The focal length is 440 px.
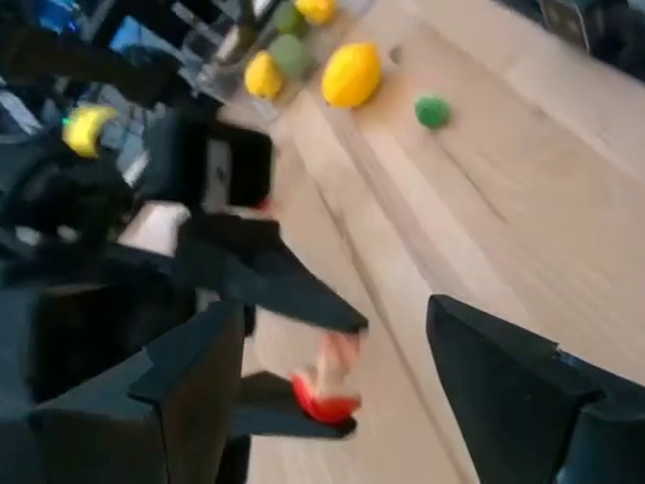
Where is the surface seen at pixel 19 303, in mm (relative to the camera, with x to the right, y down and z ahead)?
(-108, 22, 148)

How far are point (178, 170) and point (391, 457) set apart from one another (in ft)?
0.811

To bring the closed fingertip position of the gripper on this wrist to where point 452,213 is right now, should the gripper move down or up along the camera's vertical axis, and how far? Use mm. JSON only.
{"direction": "up", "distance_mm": 43}

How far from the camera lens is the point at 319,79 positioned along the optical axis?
54.9 cm

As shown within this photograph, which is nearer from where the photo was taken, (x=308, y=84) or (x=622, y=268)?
(x=622, y=268)

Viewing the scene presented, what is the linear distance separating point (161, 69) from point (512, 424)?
70.8cm

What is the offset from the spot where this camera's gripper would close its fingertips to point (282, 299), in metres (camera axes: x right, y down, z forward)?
(-0.019, 0.001, 0.050)

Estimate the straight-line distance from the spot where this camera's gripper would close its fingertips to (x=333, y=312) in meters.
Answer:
0.043

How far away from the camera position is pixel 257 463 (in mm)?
386

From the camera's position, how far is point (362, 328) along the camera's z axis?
15.2cm

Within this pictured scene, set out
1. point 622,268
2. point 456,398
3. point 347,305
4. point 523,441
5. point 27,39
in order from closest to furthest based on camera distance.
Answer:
point 523,441, point 456,398, point 347,305, point 622,268, point 27,39

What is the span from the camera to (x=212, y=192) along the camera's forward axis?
0.192 metres

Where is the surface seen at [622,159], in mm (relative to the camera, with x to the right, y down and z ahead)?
(184, -51, 276)

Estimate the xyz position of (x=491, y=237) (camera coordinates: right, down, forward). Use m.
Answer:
(0.119, -0.003, 0.316)

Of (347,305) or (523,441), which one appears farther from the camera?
(347,305)

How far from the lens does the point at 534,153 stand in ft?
1.037

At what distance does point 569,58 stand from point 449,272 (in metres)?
0.177

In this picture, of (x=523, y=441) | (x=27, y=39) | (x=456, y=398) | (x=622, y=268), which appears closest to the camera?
(x=523, y=441)

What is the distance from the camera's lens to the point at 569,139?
304 millimetres

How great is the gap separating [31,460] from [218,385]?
0.047m

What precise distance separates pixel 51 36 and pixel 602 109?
0.533 m

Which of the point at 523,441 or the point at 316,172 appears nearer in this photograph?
the point at 523,441

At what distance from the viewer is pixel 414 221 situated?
0.366 metres

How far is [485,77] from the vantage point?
1.218 ft

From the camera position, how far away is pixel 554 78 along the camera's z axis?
1.075ft

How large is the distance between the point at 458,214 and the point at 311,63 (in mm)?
329

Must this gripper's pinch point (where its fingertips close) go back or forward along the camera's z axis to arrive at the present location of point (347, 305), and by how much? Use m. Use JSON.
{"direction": "forward", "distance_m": 0.052}
